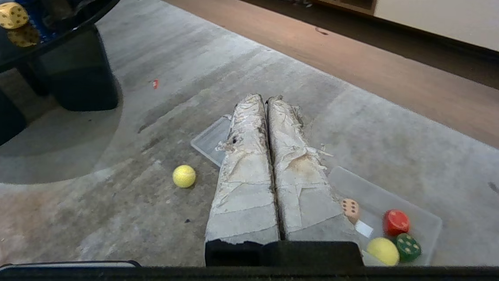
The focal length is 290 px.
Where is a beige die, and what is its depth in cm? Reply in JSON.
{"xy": [350, 209], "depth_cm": 70.2}
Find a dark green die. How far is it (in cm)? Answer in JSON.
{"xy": [407, 246], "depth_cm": 62.7}
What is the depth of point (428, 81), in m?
1.09
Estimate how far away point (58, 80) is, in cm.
100.8
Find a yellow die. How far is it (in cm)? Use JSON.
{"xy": [10, 15], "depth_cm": 70.4}
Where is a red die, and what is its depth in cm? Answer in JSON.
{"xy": [396, 221], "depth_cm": 67.0}
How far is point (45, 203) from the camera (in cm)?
84.8
